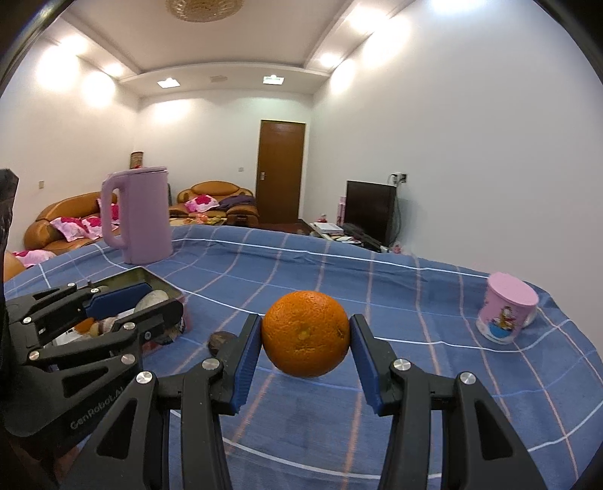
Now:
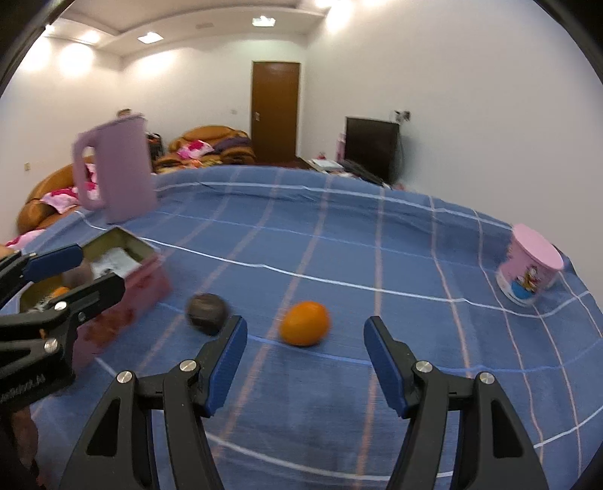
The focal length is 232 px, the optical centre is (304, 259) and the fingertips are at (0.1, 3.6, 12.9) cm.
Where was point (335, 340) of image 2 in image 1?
[329, 373]
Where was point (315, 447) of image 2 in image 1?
[311, 450]
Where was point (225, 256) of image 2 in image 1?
[238, 305]
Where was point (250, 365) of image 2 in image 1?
[258, 387]
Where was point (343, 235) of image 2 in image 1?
[338, 293]
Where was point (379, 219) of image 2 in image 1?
[370, 279]
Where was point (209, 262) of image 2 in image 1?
[223, 309]
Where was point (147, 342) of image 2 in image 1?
[170, 366]
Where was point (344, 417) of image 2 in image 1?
[334, 428]
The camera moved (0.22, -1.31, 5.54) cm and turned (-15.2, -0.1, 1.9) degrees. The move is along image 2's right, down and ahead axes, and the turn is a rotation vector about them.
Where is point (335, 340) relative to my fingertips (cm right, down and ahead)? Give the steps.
In image 1: (329, 373)
Lens distortion: too large to triangulate
Depth ≈ 18.4 cm
Right of the camera ≈ 2.6 cm
Down from the camera ≈ 6.8 cm
From the fingertips = (right, down, depth) − fingertips = (2.6, 6.8, 18.4) − (0.1, 3.6, 12.9) = (2.5, 3.2, 5.5) cm
Would the fingertips close on that exact spot? no
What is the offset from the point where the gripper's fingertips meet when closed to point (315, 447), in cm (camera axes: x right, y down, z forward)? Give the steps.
In image 1: (311, 450)
Lens distortion: large, but it has little effect on this depth
Without the rotation = (311, 450) rotated by (15.2, 0.1, -1.9) degrees = (315, 363)
Shift in y = 363 − 447 = -84 px
Pixels from centre = 363 − 259 = 104 px
Depth = (focal length × move down − pixels from centre × move ahead) ÷ shift = (232 × (-1.31) − 104 × 5.54) ÷ (-84) = (-303.92 − 576.16) ÷ (-84) = -880.08 ÷ (-84) = 10.5 cm
Right of the camera ≈ 0.7 cm
Down from the camera ≈ 11.3 cm
From the fingertips = (right, down, depth) − fingertips = (0.7, 11.3, 10.5) − (0.1, 3.6, 12.9) = (0.6, 7.7, -2.4) cm
Would the fingertips close on that exact spot? no
